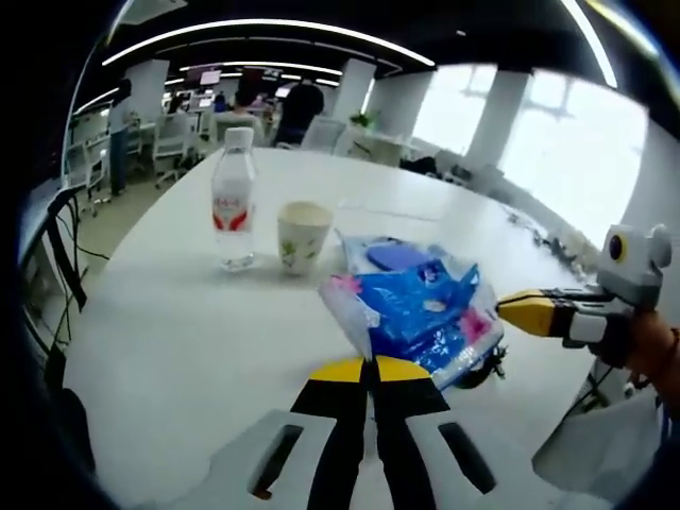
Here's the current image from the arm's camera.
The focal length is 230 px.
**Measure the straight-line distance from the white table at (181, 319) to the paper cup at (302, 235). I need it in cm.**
Somewhere around 17.6 cm.

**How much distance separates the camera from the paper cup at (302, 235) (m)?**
0.254 m.

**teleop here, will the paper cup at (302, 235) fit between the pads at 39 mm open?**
nope

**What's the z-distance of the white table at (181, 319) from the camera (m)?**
The depth is 0.184 m.

